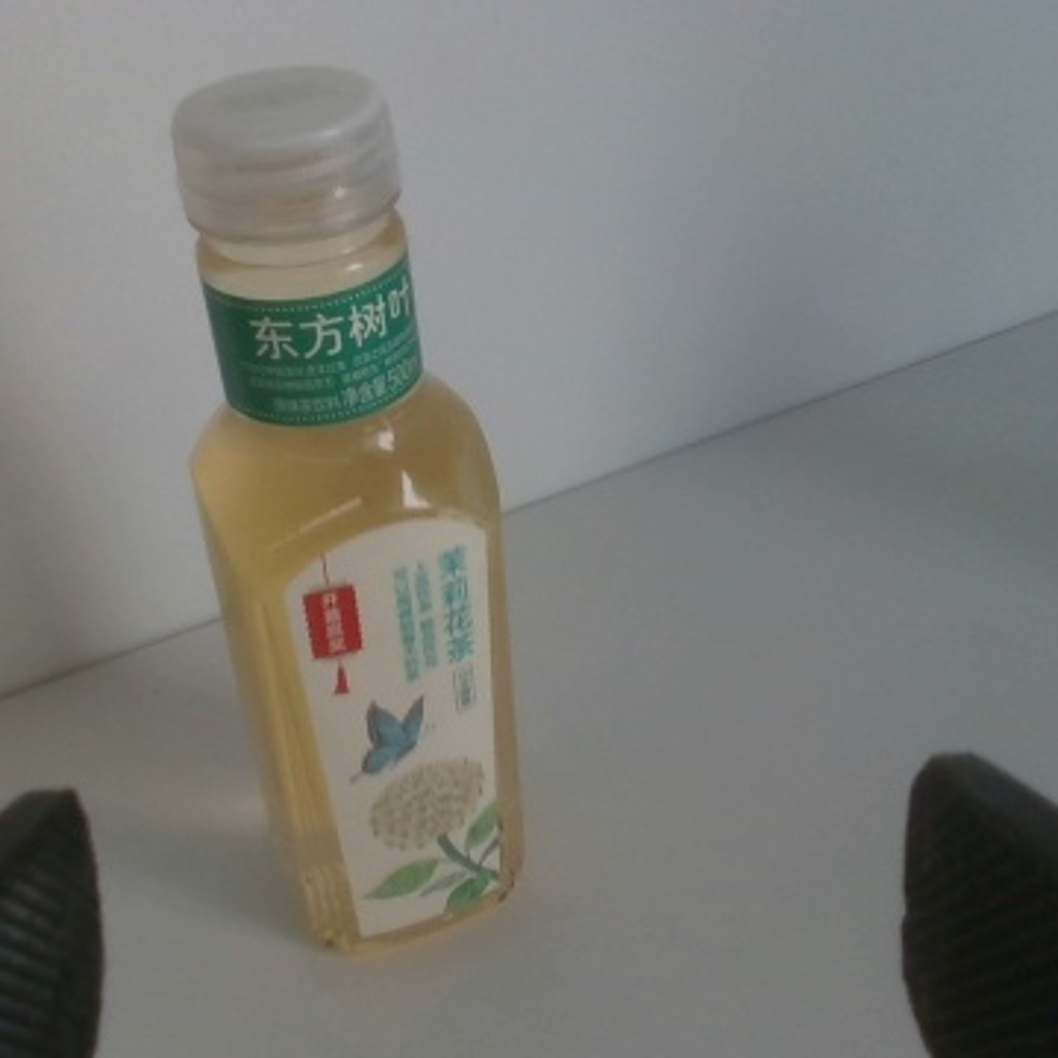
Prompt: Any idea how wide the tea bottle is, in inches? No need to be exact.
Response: Width-wise, the tea bottle comes in at 2 inches.

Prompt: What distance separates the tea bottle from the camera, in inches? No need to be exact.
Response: The z-distance from the camera to the tea bottle is 10 inches.

